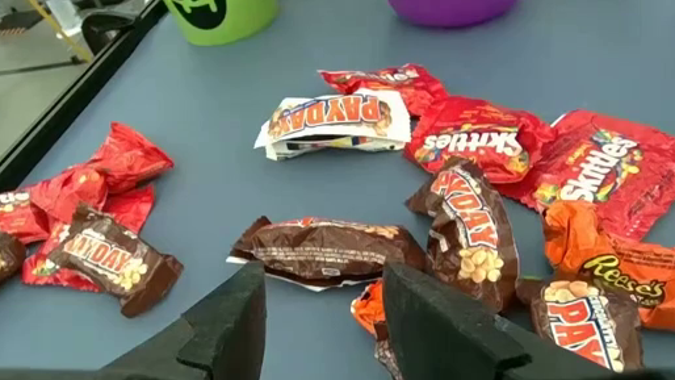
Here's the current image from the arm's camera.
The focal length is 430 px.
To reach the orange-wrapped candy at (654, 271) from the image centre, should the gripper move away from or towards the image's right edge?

towards

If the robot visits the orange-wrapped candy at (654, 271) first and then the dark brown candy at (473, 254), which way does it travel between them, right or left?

left

